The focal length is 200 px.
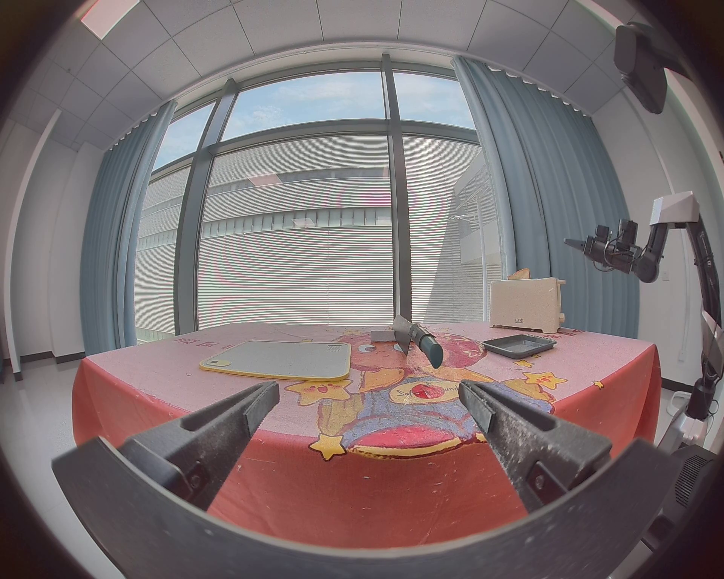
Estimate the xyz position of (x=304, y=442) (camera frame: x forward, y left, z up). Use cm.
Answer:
(10.6, 3.8, -10.2)

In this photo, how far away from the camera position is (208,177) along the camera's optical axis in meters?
0.56

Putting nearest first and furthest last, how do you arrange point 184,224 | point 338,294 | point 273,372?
1. point 273,372
2. point 184,224
3. point 338,294

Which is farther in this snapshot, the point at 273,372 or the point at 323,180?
the point at 323,180

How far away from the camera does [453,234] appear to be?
1.01 m

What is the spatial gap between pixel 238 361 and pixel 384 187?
984 millimetres

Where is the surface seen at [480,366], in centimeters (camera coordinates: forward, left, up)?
(22.4, -15.6, -10.2)

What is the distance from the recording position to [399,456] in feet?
0.33

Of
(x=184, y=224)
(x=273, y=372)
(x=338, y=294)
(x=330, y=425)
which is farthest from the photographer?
(x=338, y=294)

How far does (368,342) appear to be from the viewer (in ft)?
1.23

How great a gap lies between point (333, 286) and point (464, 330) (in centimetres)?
59.0

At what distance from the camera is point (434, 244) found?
1.00 metres

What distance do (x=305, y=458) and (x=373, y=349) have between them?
9.26 inches

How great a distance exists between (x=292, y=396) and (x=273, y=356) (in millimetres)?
126

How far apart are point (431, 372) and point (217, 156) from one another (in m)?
0.95

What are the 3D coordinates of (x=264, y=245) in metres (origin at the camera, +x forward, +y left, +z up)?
(0.870, 0.458, 0.204)

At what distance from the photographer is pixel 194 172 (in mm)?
486

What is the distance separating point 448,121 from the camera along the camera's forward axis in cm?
104.8

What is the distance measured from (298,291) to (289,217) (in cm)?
35.7

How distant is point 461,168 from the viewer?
1.02 metres

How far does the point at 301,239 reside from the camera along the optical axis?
89.6cm

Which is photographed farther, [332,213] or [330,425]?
[332,213]

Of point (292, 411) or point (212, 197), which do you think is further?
point (212, 197)
